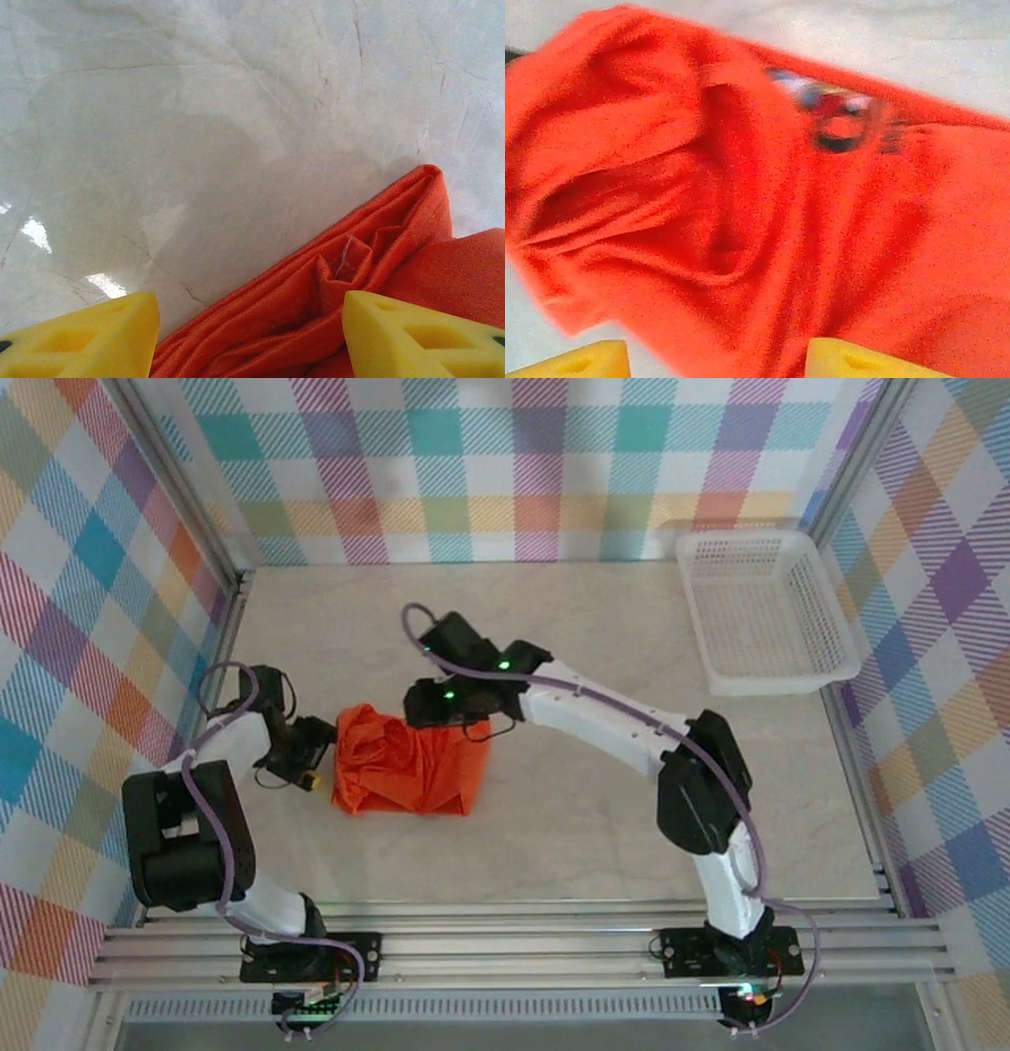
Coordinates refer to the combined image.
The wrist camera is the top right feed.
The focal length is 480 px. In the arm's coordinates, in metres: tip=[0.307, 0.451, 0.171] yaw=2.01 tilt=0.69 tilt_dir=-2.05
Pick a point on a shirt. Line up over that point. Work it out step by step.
Shirt: pixel (787, 219)
Where the gripper would land: (848, 283)
Offset right in the picture ~ -0.024 m
Offset up in the picture ~ 0.028 m
Picture right, in the arm's axes = (cos(yaw), sin(yaw)) = (cos(2.01), sin(2.01)) = (-0.425, 0.905)
Picture up, in the arm's axes = (-sin(yaw), cos(yaw)) = (-0.905, -0.425)
Move = offset right * picture right + offset up * picture up = -0.024 * (-0.425, 0.905) + 0.028 * (-0.905, -0.425) = (-0.015, -0.034) m
New position = tip + move = (0.307, 0.451) + (-0.015, -0.034) = (0.292, 0.417) m
Length of the move = sqrt((-0.015)**2 + (-0.034)**2) = 0.037 m
Lined up already (within 0.02 m)? 0.037 >= 0.02, so no
